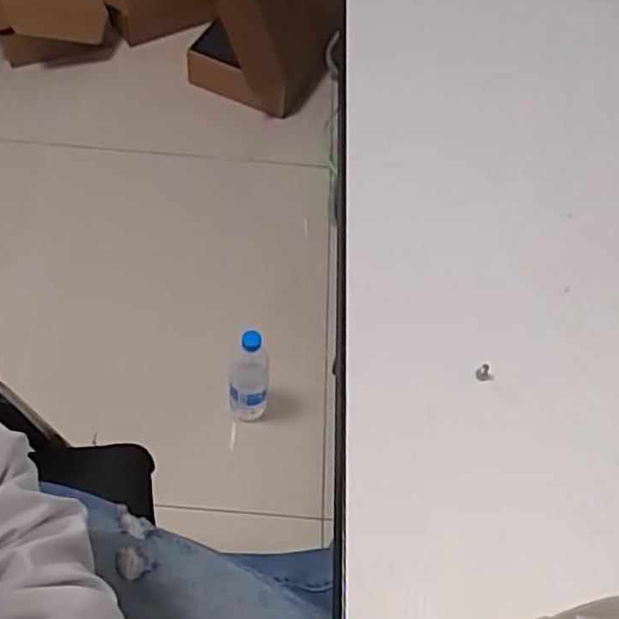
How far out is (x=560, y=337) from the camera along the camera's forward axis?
0.39 m

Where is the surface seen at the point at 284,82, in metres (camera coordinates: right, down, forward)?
(-0.057, -0.481, 1.477)

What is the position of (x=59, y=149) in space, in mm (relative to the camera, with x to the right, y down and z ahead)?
(-529, -337, 1406)

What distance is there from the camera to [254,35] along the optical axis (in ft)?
4.58

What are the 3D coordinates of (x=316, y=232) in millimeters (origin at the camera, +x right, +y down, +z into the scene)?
(13, -161, 1450)

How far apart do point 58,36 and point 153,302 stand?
619mm

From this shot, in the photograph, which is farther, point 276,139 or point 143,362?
point 143,362

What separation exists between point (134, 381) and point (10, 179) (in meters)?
0.57

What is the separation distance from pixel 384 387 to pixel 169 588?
7.00 inches

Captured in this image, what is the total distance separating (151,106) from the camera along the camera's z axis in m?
1.49

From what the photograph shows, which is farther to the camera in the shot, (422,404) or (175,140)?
(175,140)

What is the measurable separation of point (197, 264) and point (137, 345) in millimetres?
282

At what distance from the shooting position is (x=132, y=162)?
1.42 m

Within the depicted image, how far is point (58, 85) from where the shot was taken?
149.8 cm

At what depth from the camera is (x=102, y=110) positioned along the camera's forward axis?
4.821 ft

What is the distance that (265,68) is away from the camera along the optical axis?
57.21 inches

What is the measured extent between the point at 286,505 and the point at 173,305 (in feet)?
2.21

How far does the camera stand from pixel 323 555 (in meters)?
0.55

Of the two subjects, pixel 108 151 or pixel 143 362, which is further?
pixel 143 362

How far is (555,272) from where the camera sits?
0.41 m

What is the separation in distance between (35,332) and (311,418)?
0.86 meters

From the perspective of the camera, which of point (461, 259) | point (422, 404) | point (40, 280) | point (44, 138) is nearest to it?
point (422, 404)

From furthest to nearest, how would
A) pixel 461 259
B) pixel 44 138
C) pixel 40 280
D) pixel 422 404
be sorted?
pixel 40 280, pixel 44 138, pixel 461 259, pixel 422 404
